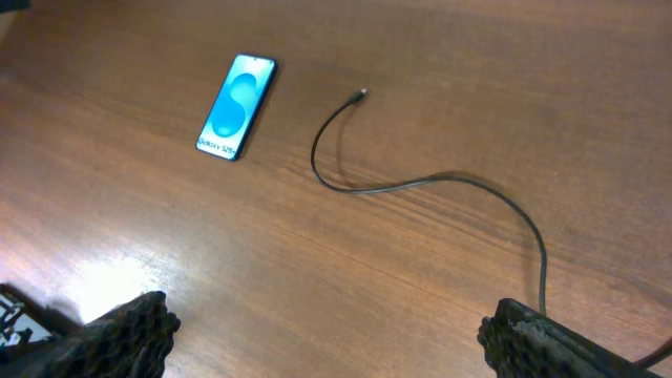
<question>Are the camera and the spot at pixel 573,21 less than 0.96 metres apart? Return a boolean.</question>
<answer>True</answer>
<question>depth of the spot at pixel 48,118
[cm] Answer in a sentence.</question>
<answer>Along the camera's viewing axis, the spot at pixel 48,118 is 62.1 centimetres out.</answer>
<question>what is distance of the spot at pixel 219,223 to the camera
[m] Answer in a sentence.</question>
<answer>The spot at pixel 219,223 lies at roughly 0.460 metres from the camera.</answer>
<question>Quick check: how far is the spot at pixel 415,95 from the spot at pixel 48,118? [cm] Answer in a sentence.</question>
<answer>The distance separating the spot at pixel 415,95 and the spot at pixel 48,118 is roughly 65.6 centimetres.</answer>
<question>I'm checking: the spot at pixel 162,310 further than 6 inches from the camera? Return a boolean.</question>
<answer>False</answer>
